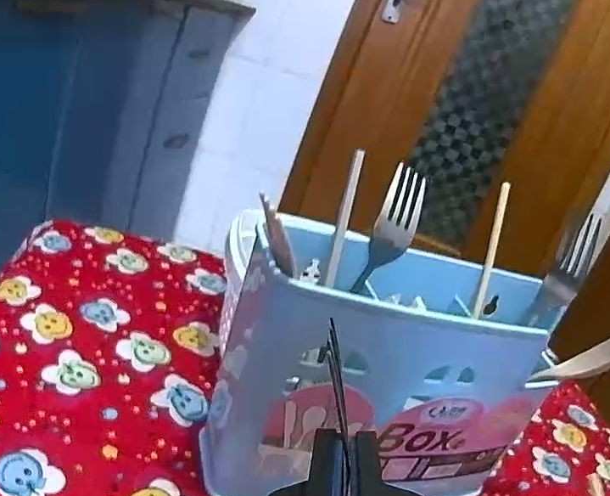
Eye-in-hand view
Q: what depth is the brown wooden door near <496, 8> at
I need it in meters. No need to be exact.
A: approx. 1.27 m
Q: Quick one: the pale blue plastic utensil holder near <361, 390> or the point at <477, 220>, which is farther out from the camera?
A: the point at <477, 220>
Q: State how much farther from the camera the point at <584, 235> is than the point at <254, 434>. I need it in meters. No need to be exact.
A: approx. 0.05 m
